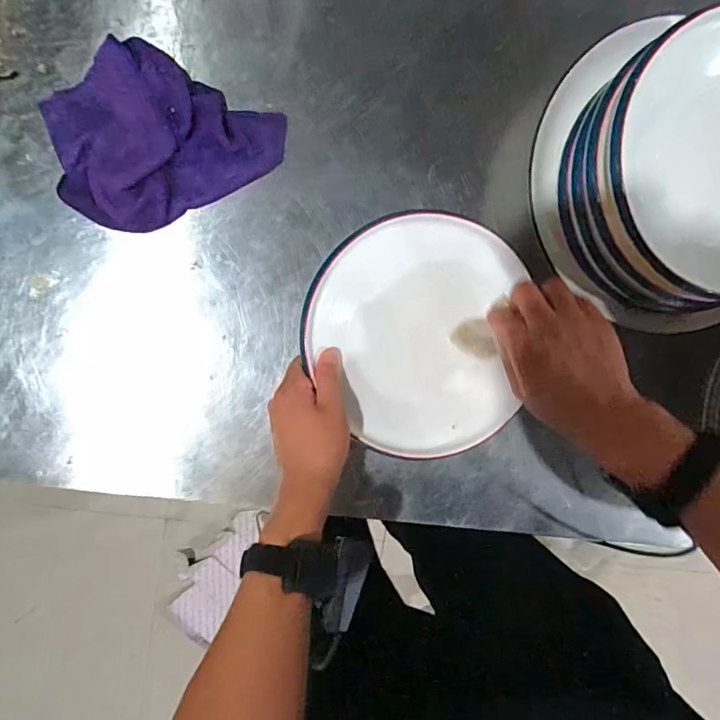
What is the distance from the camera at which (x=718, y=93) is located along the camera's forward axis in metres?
0.41

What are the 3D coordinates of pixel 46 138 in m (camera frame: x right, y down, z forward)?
(-0.285, -0.202, 0.435)

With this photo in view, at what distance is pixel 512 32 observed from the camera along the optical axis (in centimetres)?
47.9

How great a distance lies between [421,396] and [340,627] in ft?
0.72

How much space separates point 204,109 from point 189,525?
116.0 centimetres

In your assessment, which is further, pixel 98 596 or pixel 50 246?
pixel 98 596

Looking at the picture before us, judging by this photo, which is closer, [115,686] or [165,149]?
[165,149]

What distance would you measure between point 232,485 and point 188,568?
0.97 meters

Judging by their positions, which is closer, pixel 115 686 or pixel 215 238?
pixel 215 238

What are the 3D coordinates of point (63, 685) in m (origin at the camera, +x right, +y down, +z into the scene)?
(-0.744, 0.816, 1.197)

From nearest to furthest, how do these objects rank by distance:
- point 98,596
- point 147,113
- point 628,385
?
point 628,385 < point 147,113 < point 98,596

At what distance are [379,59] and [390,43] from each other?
17mm

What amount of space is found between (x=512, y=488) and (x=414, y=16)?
493 mm

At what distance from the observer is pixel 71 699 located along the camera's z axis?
1205 millimetres

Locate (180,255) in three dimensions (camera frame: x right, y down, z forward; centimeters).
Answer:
(-17.3, -10.1, 45.9)

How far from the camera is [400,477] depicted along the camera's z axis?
515mm

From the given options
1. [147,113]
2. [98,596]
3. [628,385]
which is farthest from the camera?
[98,596]

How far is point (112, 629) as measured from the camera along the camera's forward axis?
50.17 inches

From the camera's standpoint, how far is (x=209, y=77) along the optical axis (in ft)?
1.47

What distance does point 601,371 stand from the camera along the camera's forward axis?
15.08 inches

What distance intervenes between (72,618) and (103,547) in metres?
0.17

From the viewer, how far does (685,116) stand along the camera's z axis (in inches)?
16.47

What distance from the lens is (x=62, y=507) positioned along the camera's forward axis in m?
1.15
